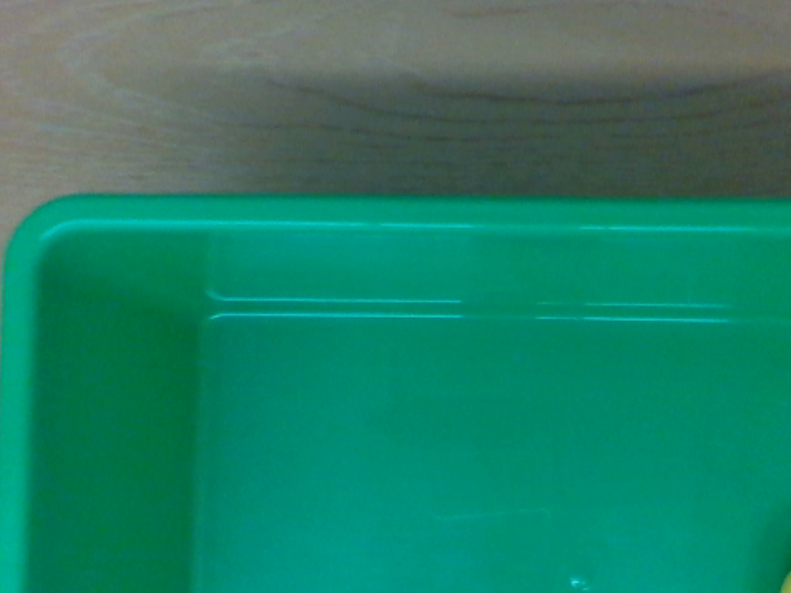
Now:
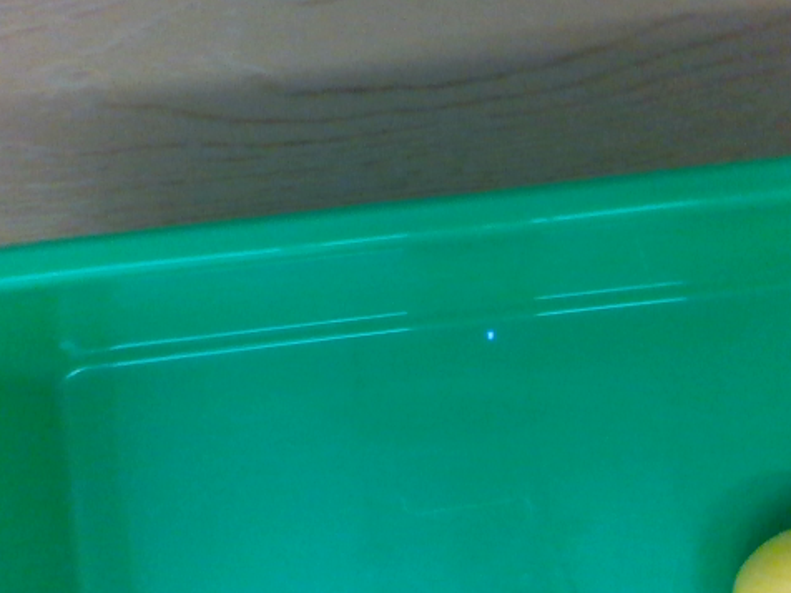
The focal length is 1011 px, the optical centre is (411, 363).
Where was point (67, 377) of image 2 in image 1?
[207, 321]
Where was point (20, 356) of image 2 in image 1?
[177, 294]
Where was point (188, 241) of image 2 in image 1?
[367, 208]
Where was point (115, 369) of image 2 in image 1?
[249, 318]
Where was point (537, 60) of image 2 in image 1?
[662, 91]
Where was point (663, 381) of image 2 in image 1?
[739, 394]
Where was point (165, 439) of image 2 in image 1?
[284, 386]
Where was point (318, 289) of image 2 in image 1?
[454, 267]
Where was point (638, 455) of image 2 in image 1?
[707, 458]
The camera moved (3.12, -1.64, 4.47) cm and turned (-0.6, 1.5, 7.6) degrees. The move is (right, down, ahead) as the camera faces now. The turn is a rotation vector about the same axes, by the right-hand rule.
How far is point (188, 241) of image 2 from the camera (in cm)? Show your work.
In image 1: (367, 208)
Lens distortion: small
Without the rotation = (367, 208) rotated by (0.6, -1.5, -7.6) degrees = (320, 206)
Disparity in x = 320 − 188 = 132 px
Pixels from centre = 320 − 411 = -91 px
Depth = (focal length × move right − pixels from centre × move ahead) / disparity = (1011 × 3.12 − (-91) × 4.47) / 132 = (3154.32 − (-406.77)) / 132 = 3561.09 / 132 = 27.0 cm
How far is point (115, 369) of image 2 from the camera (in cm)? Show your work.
In image 1: (249, 318)
Lens distortion: small
Without the rotation = (249, 318) rotated by (0.6, -1.5, -7.6) degrees = (216, 331)
Disparity in x = 216 − 115 = 101 px
Pixels from centre = 216 − 411 = -195 px
Depth = (focal length × move right − pixels from centre × move ahead) / disparity = (1011 × 3.12 − (-195) × 4.47) / 101 = (3154.32 − (-871.65)) / 101 = 4025.97 / 101 = 39.9 cm
